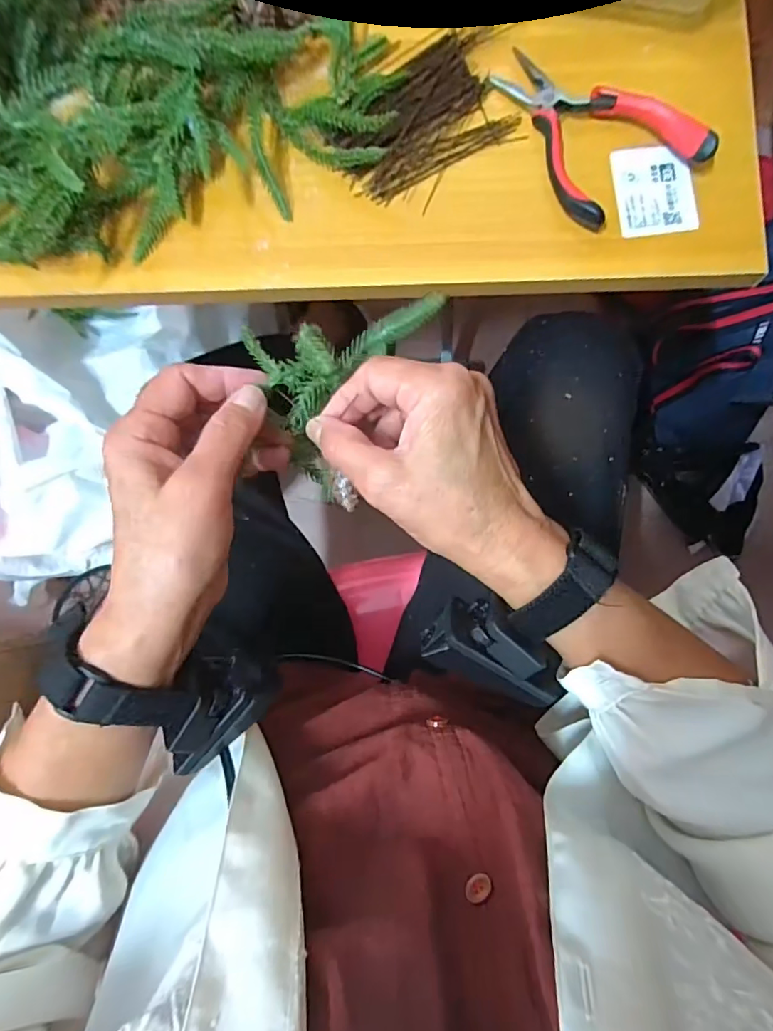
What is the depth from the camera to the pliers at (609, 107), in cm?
31.0
